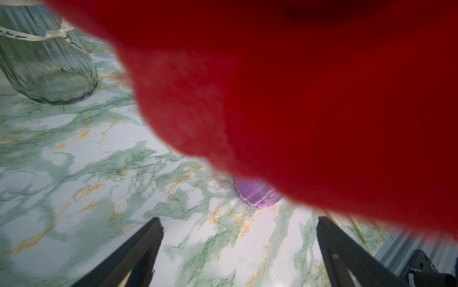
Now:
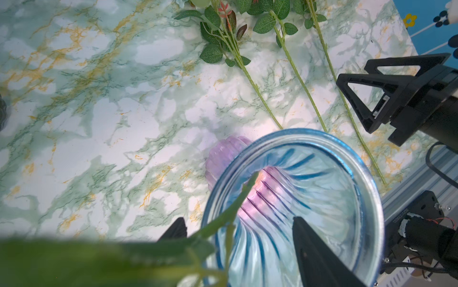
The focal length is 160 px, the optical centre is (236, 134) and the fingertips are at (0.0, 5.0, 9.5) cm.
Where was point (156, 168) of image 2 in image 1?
[188, 163]
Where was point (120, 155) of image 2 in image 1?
[162, 145]
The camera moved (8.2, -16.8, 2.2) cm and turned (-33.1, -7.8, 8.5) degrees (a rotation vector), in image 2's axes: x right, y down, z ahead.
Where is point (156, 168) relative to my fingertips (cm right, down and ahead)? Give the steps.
Same point in image 1: (188, 163)
Lens distortion: small
With the camera's turn undone = (188, 163) rotated by (33.1, 7.8, -8.5) degrees = (207, 73)
Parallax in y = 73 − 168 = -95 px
Pixels from centre = 73 − 134 = -61 px
Depth = (focal length × move down − pixels from centre × move ahead) / parallax = (160 × (-16.8) − (-61) × 2.2) / (-95) = (-2688 − (-134.2)) / (-95) = -2553.8 / (-95) = 26.9 cm
Right of the camera ≈ -13.5 cm
Down from the camera ≈ 5.2 cm
Offset = (right, down, depth) − fingertips = (-13.5, 5.2, 26.9) − (0.0, 5.0, 9.5) = (-13.5, 0.2, 17.4) cm
Would the fingertips close on that exact spot? no
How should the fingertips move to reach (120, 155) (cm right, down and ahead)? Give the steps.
Same point in image 1: (162, 145)
Lens distortion: small
With the camera's turn undone = (162, 145) rotated by (33.1, 7.8, -8.5) degrees = (176, 58)
Parallax in y = 58 − 155 = -97 px
Pixels from centre = 58 − 134 = -76 px
Depth = (focal length × move down − pixels from centre × move ahead) / parallax = (160 × (-16.8) − (-76) × 2.2) / (-97) = (-2688 − (-167.2)) / (-97) = -2520.8 / (-97) = 26.0 cm
Right of the camera ≈ -19.0 cm
Down from the camera ≈ 3.2 cm
Offset = (right, down, depth) − fingertips = (-19.0, 3.2, 26.0) − (0.0, 5.0, 9.5) = (-19.0, -1.8, 16.5) cm
Would the fingertips close on that exact spot? no
